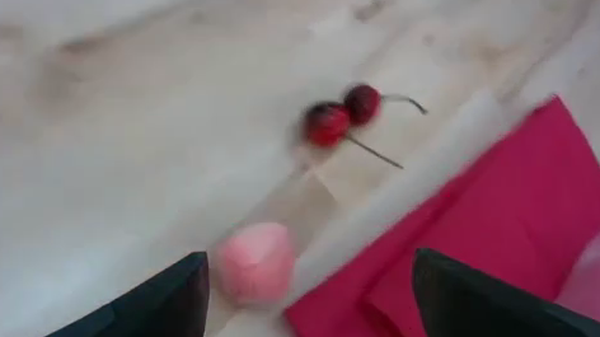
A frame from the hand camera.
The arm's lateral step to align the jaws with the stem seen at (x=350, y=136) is 3.0 cm to the right.
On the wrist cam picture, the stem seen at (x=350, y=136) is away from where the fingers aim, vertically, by 1.2 cm up.
